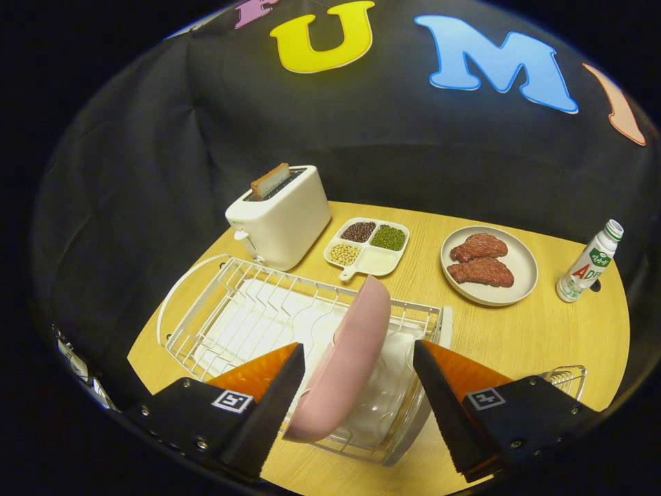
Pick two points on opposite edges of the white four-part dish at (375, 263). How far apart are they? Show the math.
Physical size ~ 17.5 cm
Opposite edges: (323, 252), (407, 242)
Size in the image = sqrt((407 - 323)**2 + (252 - 242)**2) = 85 px
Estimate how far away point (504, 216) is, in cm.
50.0
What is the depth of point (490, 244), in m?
0.405
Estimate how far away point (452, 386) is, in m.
0.084
